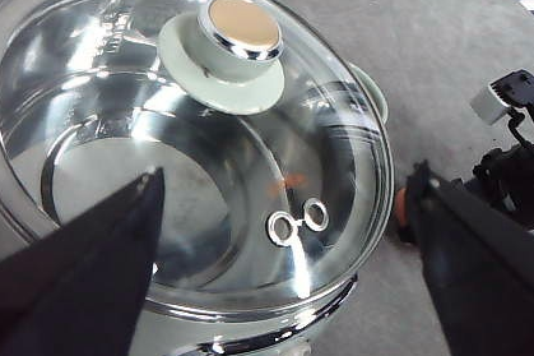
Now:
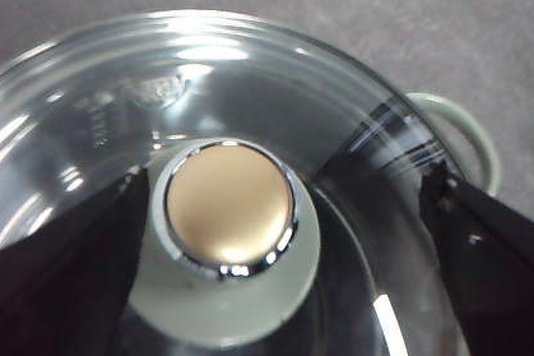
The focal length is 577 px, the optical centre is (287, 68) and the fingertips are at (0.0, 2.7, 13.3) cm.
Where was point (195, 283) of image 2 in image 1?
[210, 72]
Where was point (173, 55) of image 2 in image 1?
out of view
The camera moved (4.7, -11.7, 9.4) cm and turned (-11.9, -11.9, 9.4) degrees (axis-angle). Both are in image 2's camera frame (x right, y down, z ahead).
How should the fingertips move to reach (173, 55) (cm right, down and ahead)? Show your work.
Same point in image 1: out of view, so can't triangulate
Estimated depth ≈ 27.8 cm
Right of the camera = (x - centre x) * depth / focal length = (173 - 287) * 27.8 / 577 = -5.5 cm
Down from the camera = (y - centre y) * depth / focal length = (55 - 68) * 27.8 / 577 = -0.6 cm
From the fingertips = (right, down, depth) - fingertips = (-5.5, -0.6, 27.8) - (0.0, 2.7, 13.3) = (-5.5, -3.3, 14.5) cm
Between the fingers? no
